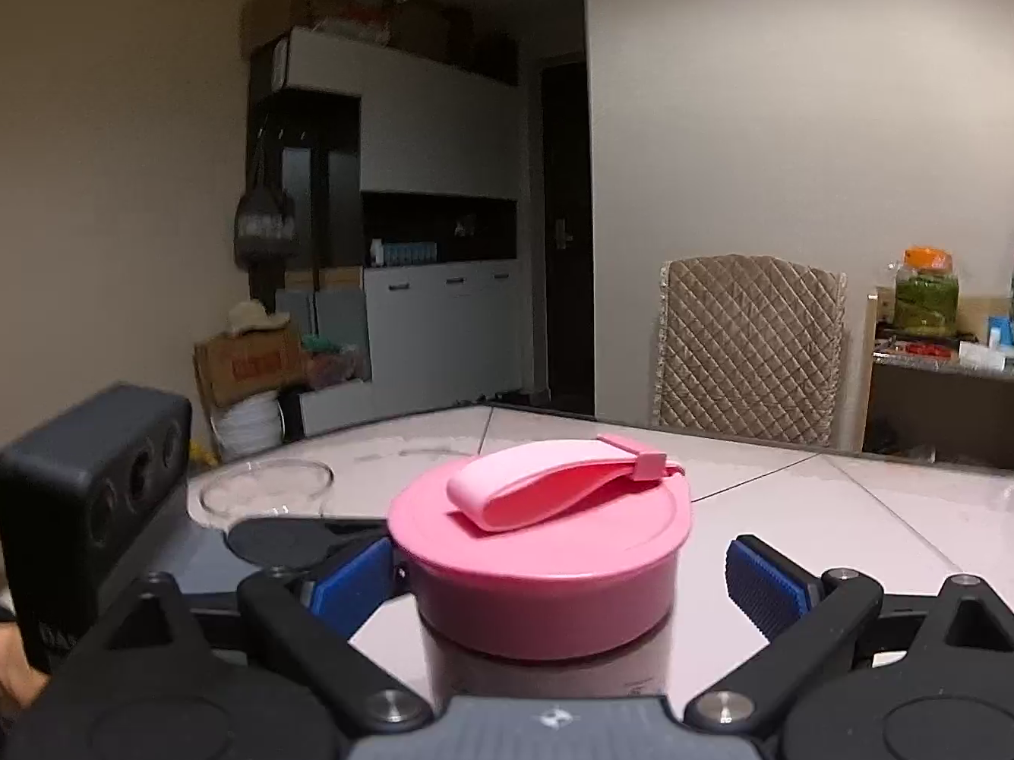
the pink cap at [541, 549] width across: 0.08 m
